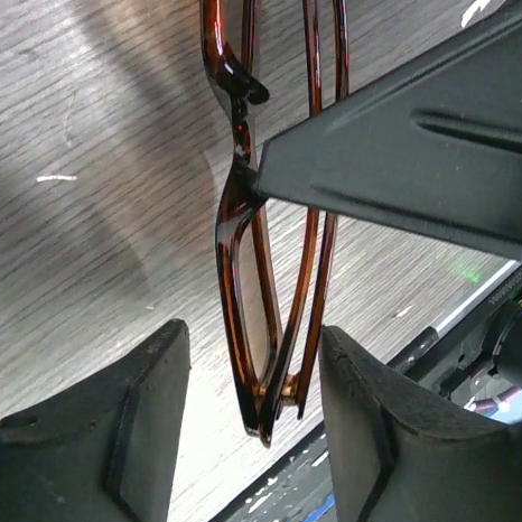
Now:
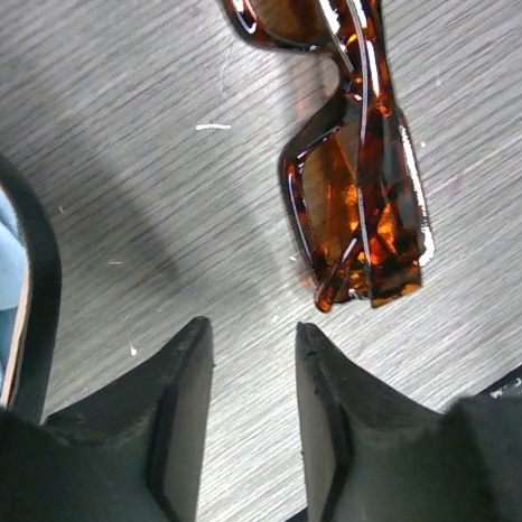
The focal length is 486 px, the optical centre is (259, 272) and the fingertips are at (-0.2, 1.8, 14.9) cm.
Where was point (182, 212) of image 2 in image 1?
[22, 270]
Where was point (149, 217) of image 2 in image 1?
out of view
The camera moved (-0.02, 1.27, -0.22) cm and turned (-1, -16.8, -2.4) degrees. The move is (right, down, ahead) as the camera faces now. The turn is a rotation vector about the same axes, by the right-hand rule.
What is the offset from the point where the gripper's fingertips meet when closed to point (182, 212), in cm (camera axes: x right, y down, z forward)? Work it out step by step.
Same point in image 1: (22, 270)
Lens distortion: small
With the camera's turn undone = (22, 270) rotated by (1, 16.8, 2.4) degrees = (181, 256)
Parallax in y = 256 - 212 = 44 px
Pixels from centre = 256 - 272 = -16 px
Depth = (focal length * move down - pixels from centre * move ahead) / parallax = (486 * 1.27 - (-16) * (-0.22)) / 44 = (617.22 - 3.52) / 44 = 613.7 / 44 = 13.9 cm
Right of the camera = (x - centre x) * depth / focal length = (182 - 259) * 13.9 / 486 = -2.2 cm
Down from the camera = (y - centre y) * depth / focal length = (212 - 272) * 13.9 / 486 = -1.7 cm
From the fingertips = (right, down, depth) - fingertips = (-2.2, -1.7, 13.9) - (-0.2, 1.8, 14.9) = (-2.0, -3.5, -1.0) cm
Would the fingertips close on that exact spot? no
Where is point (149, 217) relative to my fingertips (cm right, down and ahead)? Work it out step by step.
Same point in image 1: out of view, so can't triangulate
Depth by eye ≈ 14.0 cm
Right of the camera = (x - centre x) * depth / focal length = (149 - 259) * 14.0 / 486 = -3.2 cm
Down from the camera = (y - centre y) * depth / focal length = (217 - 272) * 14.0 / 486 = -1.6 cm
From the fingertips = (right, down, depth) - fingertips = (-3.2, -1.6, 14.0) - (-0.2, 1.8, 14.9) = (-3.0, -3.4, -0.9) cm
Would the fingertips close on that exact spot? no
